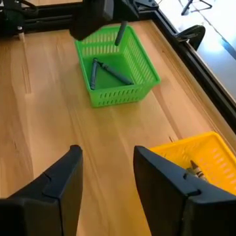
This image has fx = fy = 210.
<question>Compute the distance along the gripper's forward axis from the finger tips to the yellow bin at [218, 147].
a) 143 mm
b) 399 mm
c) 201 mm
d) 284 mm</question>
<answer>a) 143 mm</answer>
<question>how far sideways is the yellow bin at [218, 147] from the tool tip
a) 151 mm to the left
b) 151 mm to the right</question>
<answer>b) 151 mm to the right</answer>
